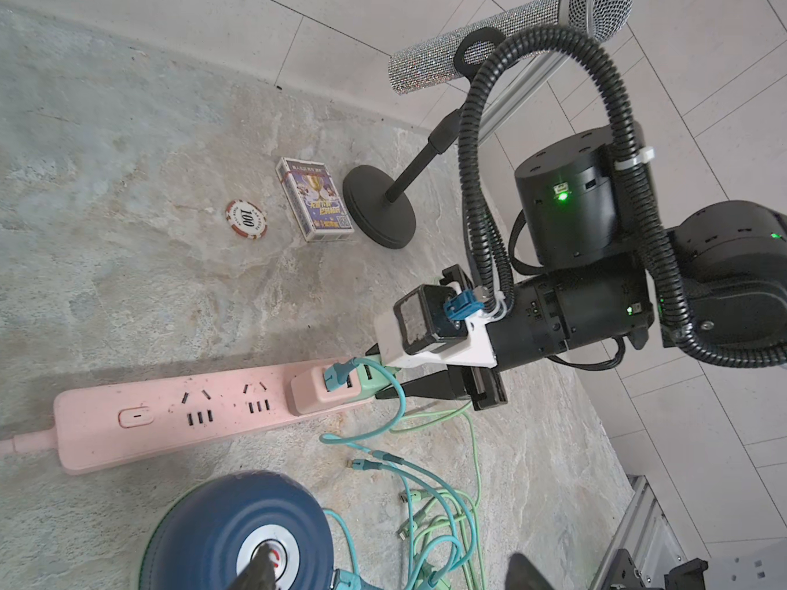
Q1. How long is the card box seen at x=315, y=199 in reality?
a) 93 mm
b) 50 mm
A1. a

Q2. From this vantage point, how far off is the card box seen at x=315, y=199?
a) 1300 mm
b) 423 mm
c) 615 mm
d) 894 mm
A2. b

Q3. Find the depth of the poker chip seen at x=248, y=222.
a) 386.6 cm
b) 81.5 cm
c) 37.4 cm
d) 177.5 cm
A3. c

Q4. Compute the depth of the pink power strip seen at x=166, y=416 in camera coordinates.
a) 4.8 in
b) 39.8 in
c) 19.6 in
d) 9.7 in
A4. d

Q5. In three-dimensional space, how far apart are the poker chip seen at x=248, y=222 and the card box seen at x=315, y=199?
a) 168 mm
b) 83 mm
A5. b

